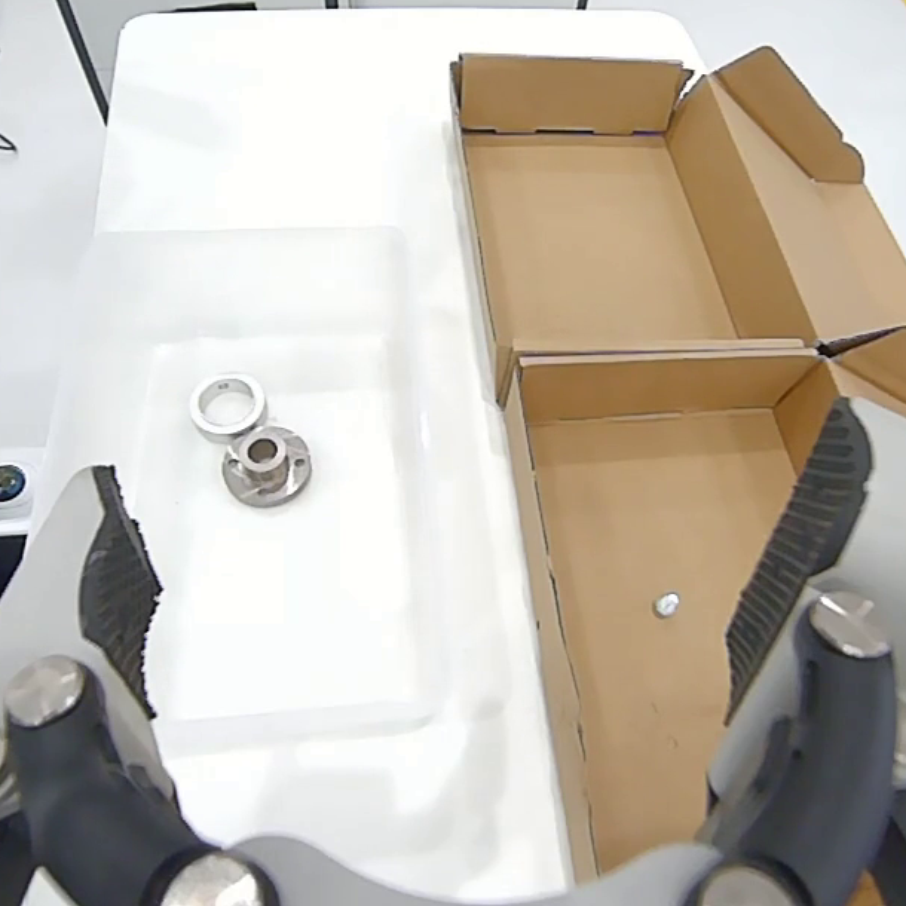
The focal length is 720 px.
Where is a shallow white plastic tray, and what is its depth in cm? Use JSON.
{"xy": [296, 618], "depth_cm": 42.4}
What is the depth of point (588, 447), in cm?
50.0
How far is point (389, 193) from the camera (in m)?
0.615
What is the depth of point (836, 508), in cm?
8.9
